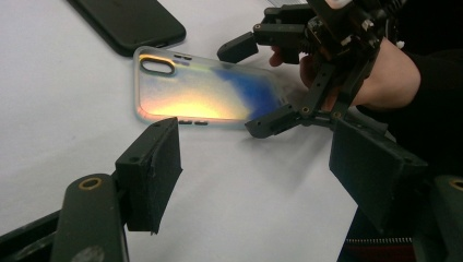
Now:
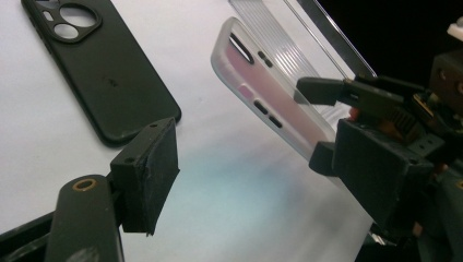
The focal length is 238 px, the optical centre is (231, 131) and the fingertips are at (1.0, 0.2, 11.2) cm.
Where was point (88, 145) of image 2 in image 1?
[105, 54]
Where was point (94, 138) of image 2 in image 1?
[107, 48]
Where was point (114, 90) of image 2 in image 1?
[118, 8]
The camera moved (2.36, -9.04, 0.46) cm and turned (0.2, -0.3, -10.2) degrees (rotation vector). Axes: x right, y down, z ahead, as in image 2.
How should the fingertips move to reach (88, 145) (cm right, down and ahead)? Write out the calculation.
Same point in image 1: (105, 54)
Lens distortion: small
Without the rotation = (105, 54) rotated by (-0.2, 0.3, 10.2) degrees = (122, 34)
Shift in y = 34 − 145 = -111 px
Pixels from centre = 34 − 131 = -97 px
Depth = (focal length × move down − pixels from centre × move ahead) ÷ shift = (238 × (-9.04) − (-97) × 0.46) ÷ (-111) = (-2151.52 − (-44.62)) ÷ (-111) = -2106.9 ÷ (-111) = 19.0 cm
Right of the camera = (x − centre x) × depth ÷ focal length = (88 − 231) × 19.0 ÷ 238 = -11.4 cm
Down from the camera = (y − centre y) × depth ÷ focal length = (145 − 131) × 19.0 ÷ 238 = 1.1 cm
From the fingertips = (right, down, depth) − fingertips = (-11.4, 1.1, 19.0) − (1.0, 0.2, 11.2) = (-12.4, 0.9, 7.8) cm
Would closing now pinch that exact spot? no
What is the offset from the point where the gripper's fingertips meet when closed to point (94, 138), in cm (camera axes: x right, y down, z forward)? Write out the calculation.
Same point in image 1: (107, 48)
Lens distortion: small
Without the rotation = (107, 48) rotated by (-0.2, 0.3, 10.2) degrees = (125, 29)
Shift in y = 29 − 138 = -109 px
Pixels from centre = 29 − 131 = -102 px
Depth = (focal length × move down − pixels from centre × move ahead) ÷ shift = (238 × (-9.04) − (-102) × 0.46) ÷ (-109) = (-2151.52 − (-46.92)) ÷ (-109) = -2104.6 ÷ (-109) = 19.3 cm
Right of the camera = (x − centre x) × depth ÷ focal length = (94 − 231) × 19.3 ÷ 238 = -11.1 cm
Down from the camera = (y − centre y) × depth ÷ focal length = (138 − 131) × 19.3 ÷ 238 = 0.6 cm
From the fingertips = (right, down, depth) − fingertips = (-11.1, 0.6, 19.3) − (1.0, 0.2, 11.2) = (-12.1, 0.4, 8.1) cm
Would closing now pinch that exact spot? no
